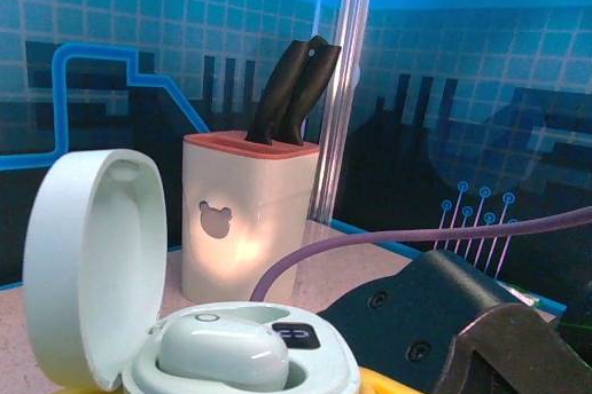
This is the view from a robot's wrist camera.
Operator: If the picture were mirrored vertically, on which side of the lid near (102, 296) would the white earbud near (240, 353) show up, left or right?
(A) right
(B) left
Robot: A
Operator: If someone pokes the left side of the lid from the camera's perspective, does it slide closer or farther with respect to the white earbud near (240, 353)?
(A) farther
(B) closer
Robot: B
